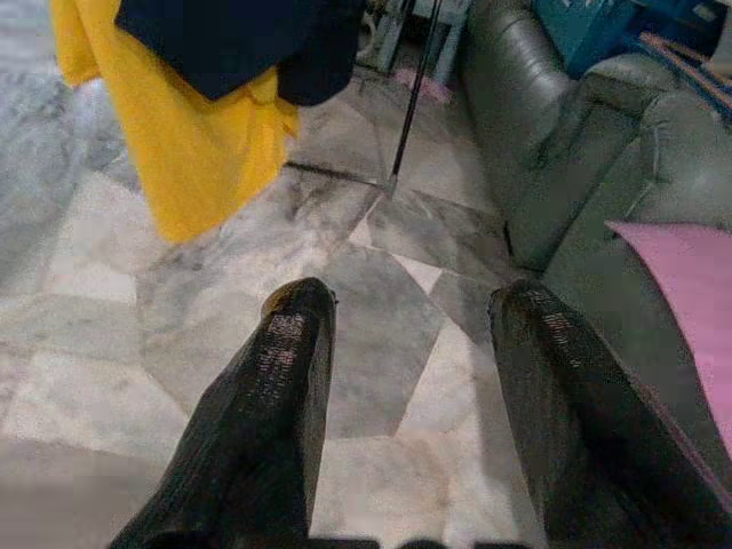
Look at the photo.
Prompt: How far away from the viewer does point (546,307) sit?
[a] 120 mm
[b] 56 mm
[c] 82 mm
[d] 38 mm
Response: [c] 82 mm

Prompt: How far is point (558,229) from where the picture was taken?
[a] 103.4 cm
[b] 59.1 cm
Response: [a] 103.4 cm

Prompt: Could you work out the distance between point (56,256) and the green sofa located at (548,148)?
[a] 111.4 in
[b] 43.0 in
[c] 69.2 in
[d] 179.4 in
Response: [b] 43.0 in

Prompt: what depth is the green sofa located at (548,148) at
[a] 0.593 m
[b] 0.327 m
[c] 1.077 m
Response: [c] 1.077 m

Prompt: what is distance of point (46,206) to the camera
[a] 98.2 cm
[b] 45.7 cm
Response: [a] 98.2 cm

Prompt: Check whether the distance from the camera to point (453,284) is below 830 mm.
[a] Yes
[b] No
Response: [b] No

